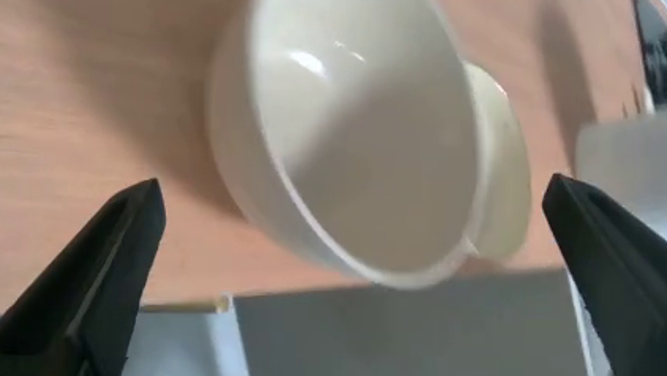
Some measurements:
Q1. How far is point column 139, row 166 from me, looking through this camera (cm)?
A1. Its depth is about 19.1 centimetres.

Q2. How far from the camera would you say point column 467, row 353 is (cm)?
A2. Looks like 66.5 centimetres.

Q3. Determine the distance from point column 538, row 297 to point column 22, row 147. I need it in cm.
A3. I'd say 58.2 centimetres.

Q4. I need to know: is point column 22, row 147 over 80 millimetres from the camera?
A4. Yep.

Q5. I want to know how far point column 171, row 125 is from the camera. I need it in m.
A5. About 0.206 metres from the camera.

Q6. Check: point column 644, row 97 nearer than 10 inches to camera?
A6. Nope.

